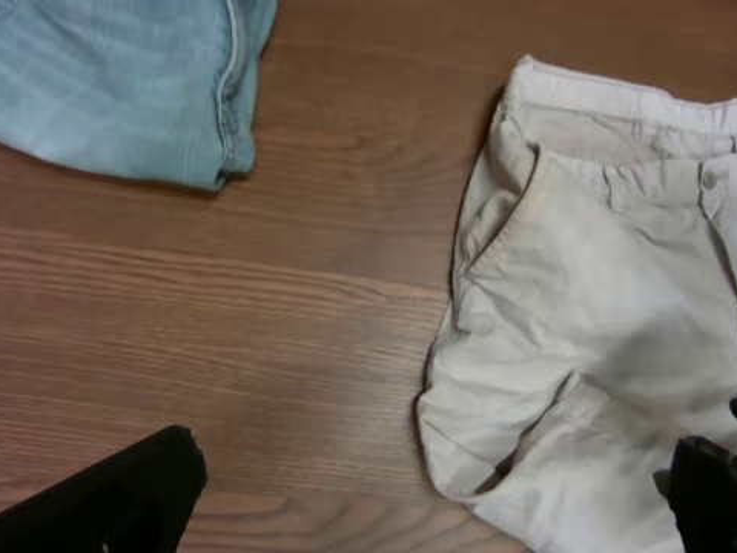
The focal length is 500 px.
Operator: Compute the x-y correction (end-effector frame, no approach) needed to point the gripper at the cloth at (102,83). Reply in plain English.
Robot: 25.4 centimetres to the left and 3.9 centimetres up should do it.
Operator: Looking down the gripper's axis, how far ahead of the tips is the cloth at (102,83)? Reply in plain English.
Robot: Approximately 32.9 centimetres.
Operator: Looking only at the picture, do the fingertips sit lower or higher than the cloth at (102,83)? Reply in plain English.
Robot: The fingertips are lower in the picture.
